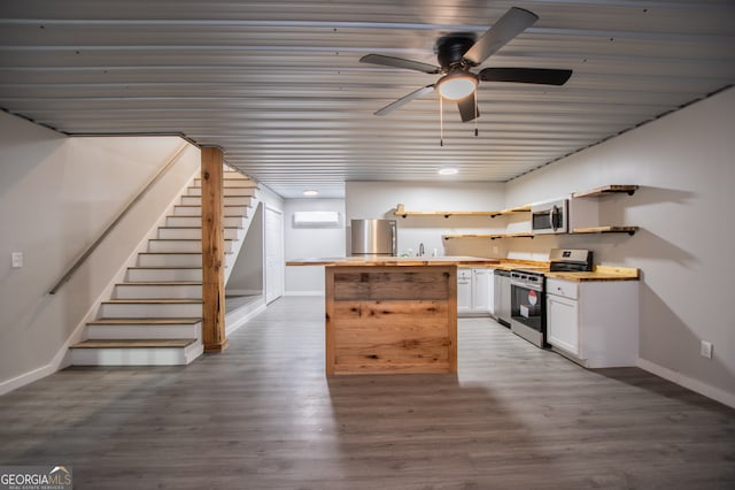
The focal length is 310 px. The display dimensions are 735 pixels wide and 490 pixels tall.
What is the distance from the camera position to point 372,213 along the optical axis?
5.84 m

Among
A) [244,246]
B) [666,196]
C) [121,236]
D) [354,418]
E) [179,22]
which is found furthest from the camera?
[244,246]

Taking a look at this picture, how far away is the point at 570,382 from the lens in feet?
9.32

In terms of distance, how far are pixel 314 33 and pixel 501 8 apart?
106 cm

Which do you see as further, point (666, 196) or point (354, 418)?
point (666, 196)

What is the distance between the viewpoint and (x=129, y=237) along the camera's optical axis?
4.23 metres

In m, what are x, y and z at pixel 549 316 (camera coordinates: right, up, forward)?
(2.14, -0.84, 3.65)

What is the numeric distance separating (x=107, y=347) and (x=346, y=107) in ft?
11.4

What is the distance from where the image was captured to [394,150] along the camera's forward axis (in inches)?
157

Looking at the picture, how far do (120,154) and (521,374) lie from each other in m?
5.40

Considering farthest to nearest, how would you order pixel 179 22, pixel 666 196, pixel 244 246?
pixel 244 246
pixel 666 196
pixel 179 22

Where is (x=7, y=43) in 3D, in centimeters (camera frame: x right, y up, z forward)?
(-218, 122, 189)

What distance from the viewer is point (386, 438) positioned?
203cm

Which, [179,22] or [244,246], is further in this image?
[244,246]

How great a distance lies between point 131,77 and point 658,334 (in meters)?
5.05

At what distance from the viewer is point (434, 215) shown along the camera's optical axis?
591 centimetres

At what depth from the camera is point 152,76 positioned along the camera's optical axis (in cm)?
227

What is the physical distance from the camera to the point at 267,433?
2.11 m

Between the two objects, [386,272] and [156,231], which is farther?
[156,231]

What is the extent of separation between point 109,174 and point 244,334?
8.73 feet

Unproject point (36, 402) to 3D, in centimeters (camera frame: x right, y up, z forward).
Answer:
(-271, -128, 254)

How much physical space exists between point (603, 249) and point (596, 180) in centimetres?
85

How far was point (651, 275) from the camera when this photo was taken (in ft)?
10.1
